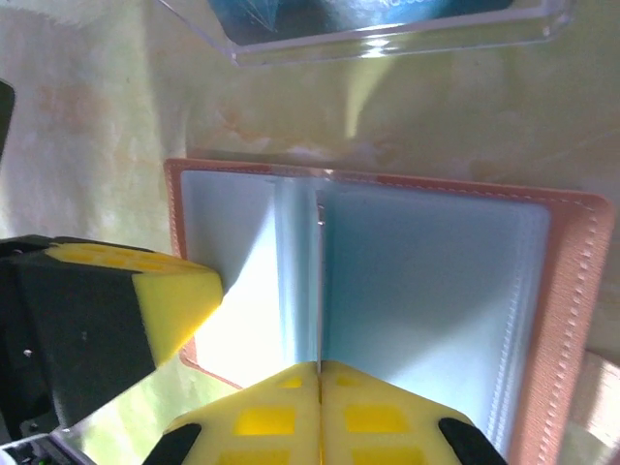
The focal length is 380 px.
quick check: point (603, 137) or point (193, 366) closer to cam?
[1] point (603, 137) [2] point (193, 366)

1

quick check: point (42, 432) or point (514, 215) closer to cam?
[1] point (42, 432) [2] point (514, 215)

2

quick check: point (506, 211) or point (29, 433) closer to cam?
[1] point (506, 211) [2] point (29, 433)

1

